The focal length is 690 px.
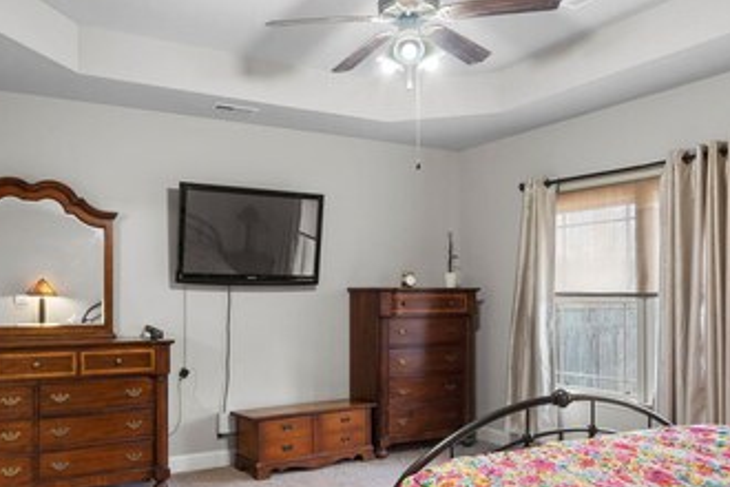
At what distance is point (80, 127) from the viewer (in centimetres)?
453

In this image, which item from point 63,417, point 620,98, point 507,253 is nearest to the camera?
point 63,417

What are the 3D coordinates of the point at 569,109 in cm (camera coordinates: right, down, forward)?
(141, -91, 498)

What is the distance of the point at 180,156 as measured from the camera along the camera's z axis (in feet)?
16.0

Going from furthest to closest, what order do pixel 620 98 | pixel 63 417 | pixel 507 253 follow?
1. pixel 507 253
2. pixel 620 98
3. pixel 63 417

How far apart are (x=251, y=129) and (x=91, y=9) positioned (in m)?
1.60

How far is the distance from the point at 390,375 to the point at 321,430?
71 centimetres

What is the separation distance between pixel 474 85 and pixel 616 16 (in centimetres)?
118

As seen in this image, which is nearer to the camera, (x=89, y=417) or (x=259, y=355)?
(x=89, y=417)

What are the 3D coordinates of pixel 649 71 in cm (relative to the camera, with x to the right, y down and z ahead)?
(163, -97, 419)

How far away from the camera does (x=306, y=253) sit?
5274 millimetres

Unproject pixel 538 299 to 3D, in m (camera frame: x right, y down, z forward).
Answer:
(1.27, 0.43, 5.18)

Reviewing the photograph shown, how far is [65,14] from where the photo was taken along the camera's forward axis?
151 inches

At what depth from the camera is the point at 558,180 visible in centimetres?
518

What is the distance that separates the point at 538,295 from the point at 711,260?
1.36m

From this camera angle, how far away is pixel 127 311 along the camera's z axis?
4.58 metres

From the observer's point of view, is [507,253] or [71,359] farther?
[507,253]

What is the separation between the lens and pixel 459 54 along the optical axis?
340 cm

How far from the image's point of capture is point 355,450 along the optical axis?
16.4 ft

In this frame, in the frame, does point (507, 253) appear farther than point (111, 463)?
Yes

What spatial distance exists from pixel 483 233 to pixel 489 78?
1384 mm

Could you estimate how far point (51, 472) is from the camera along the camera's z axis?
150 inches

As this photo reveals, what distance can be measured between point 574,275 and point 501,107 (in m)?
1.34
